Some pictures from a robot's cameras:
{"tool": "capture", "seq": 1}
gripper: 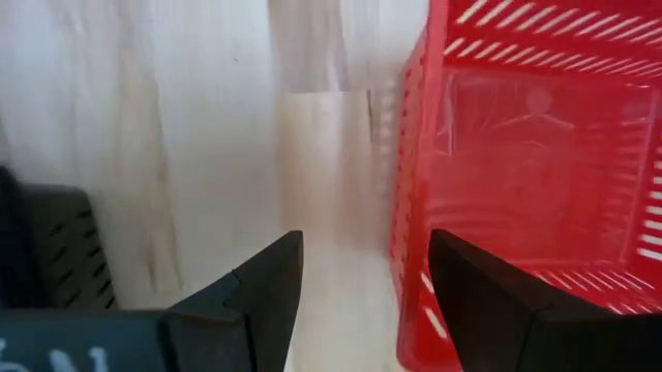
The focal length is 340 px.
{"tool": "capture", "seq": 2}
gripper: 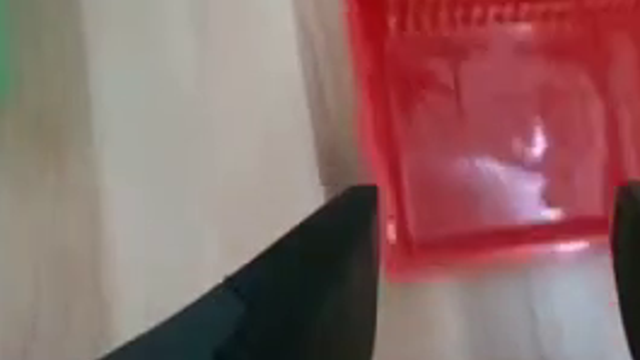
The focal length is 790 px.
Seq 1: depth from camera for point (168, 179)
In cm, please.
About 13.1 cm
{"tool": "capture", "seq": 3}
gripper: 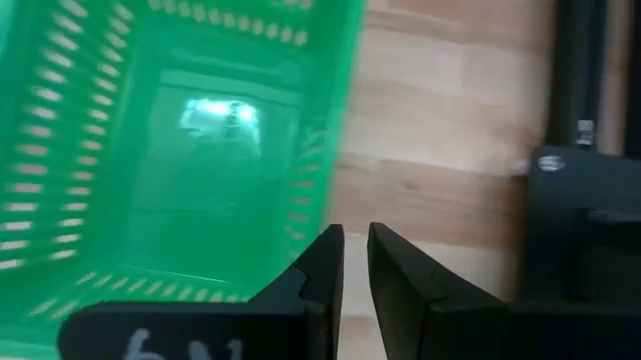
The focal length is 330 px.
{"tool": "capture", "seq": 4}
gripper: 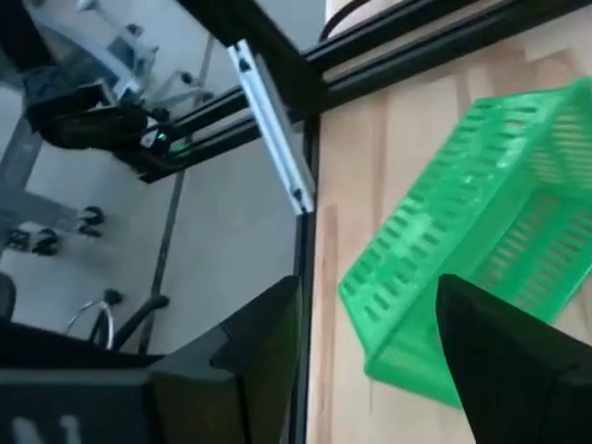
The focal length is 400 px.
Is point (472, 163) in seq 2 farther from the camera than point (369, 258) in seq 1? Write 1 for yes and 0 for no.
1
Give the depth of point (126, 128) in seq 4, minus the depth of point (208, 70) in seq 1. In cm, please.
33.4 cm
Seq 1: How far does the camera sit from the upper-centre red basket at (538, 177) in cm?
About 15.9 cm
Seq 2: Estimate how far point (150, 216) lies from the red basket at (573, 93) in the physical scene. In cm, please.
About 18.9 cm
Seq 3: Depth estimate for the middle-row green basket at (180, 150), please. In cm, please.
About 16.7 cm
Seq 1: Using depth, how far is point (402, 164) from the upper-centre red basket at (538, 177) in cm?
About 7.2 cm
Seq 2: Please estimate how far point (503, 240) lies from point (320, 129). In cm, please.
About 9.2 cm
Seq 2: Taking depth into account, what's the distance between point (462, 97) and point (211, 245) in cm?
About 12.3 cm
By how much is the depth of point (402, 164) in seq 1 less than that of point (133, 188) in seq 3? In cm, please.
2.3 cm
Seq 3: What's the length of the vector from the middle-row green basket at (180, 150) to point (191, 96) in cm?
About 2.9 cm
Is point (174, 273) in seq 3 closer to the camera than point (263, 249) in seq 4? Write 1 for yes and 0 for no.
1
